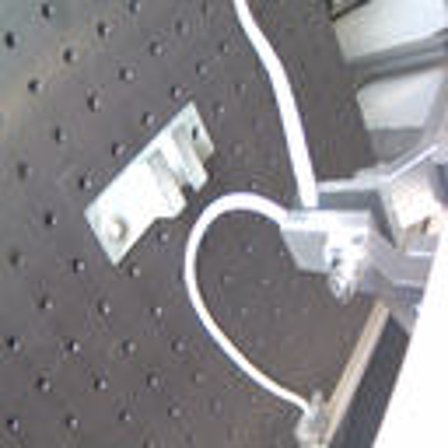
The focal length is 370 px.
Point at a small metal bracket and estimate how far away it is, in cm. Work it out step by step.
Position in the image: (148, 187)
Edges: (98, 244), (207, 135)
Size in pixels = sqrt((207 - 98)^2 + (244 - 135)^2) = 154 px
Physical size ≈ 8.9 cm
Depth = focal length * physical size / size in pixels = 370 * 8.9 / 154 = 21.4 cm
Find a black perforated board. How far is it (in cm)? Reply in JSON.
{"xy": [92, 355], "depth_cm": 20.6}
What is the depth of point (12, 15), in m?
0.172
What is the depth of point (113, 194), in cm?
20.9
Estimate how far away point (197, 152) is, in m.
0.241
